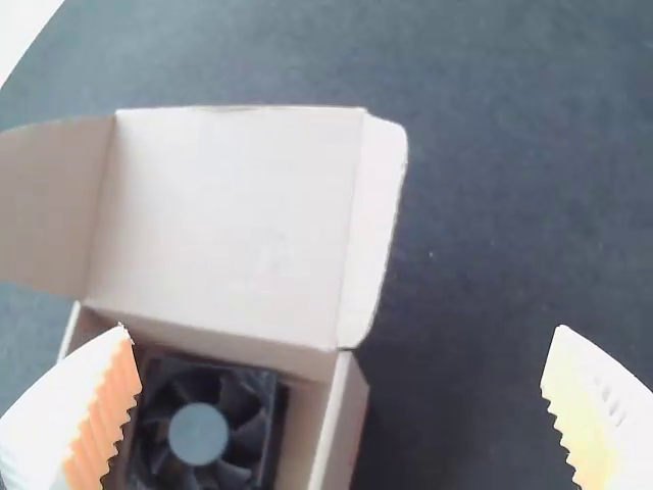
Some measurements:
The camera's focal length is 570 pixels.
**Farther one, the fan at pixel <205, 430> or the point at <443, 23>?**
the point at <443, 23>

**Tell me how far into the scene the point at <563, 225> sits, measured from the camera.**
0.382 m

**Looking at this photo, what's the depth of the point at <163, 47>?**
0.568 m

